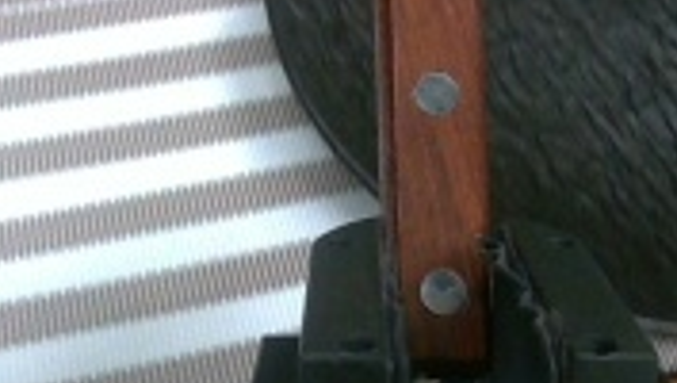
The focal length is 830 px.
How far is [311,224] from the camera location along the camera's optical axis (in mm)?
212

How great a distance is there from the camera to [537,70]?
0.754 feet

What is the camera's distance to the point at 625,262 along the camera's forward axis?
0.640 ft

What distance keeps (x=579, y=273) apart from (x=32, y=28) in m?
0.196

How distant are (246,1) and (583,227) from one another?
117mm

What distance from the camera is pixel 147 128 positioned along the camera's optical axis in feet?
0.739

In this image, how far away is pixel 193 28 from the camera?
243mm

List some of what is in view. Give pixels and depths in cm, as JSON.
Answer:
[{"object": "knife handle", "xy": [430, 55], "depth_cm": 9.9}]

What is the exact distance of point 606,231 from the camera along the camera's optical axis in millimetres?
202

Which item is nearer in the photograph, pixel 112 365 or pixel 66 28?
pixel 112 365

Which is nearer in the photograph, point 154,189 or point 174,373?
point 174,373

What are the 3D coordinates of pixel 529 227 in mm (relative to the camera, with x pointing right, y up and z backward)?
(23, -4, -99)

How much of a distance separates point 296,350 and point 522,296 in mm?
25

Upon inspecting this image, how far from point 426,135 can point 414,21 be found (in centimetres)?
1.4

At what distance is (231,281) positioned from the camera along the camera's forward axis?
0.203 meters

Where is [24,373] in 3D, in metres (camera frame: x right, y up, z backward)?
(-0.072, -0.042, -0.189)

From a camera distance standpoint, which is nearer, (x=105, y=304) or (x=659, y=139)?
(x=105, y=304)

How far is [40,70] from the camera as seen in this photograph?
23.3cm
